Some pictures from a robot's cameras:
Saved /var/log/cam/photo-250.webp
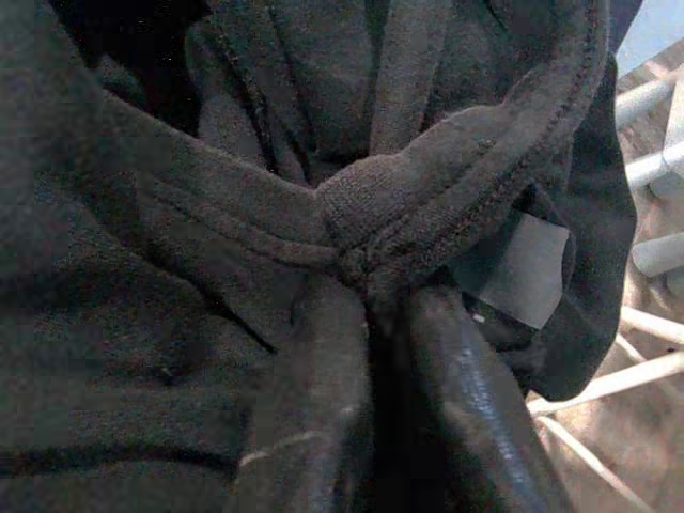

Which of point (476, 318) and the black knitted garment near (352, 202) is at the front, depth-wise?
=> black knitted garment near (352, 202)
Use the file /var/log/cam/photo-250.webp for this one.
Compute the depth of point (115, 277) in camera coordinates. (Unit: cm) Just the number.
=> 7.8
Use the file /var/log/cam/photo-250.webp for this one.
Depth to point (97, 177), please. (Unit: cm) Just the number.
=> 7.4
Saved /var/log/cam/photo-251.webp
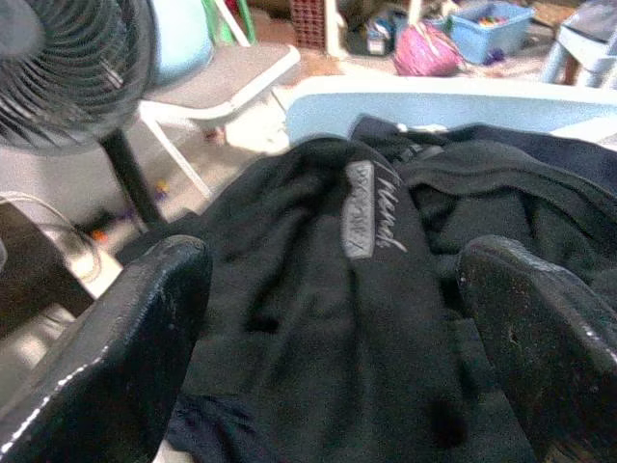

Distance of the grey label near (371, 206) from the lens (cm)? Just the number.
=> 21.4
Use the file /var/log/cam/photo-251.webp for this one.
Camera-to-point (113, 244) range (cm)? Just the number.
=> 112.5
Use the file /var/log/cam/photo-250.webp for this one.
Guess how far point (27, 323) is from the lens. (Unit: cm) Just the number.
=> 6.8
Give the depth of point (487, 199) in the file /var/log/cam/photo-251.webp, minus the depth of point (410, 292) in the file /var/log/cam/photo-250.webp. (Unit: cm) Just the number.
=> 12.7
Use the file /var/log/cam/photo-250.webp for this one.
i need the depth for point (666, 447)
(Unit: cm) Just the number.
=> 83.5
